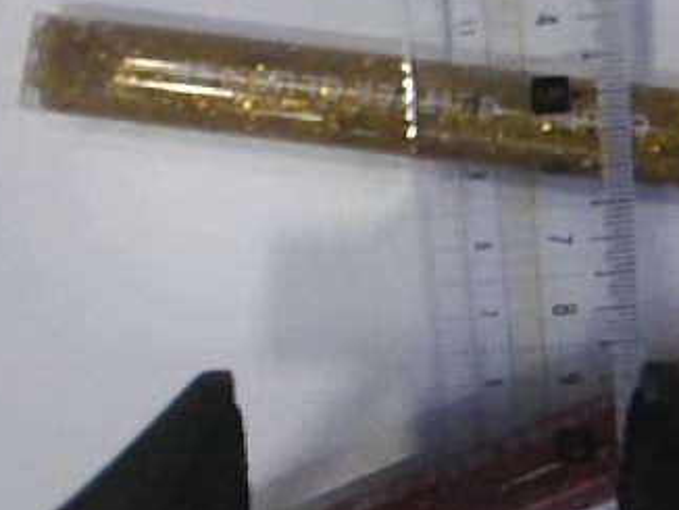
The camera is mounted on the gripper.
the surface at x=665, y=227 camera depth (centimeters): 15.0
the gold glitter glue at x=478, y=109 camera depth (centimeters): 14.1
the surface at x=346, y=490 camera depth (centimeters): 16.9
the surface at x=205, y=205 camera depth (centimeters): 16.2
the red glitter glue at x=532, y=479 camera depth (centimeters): 15.0
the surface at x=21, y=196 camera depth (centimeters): 16.6
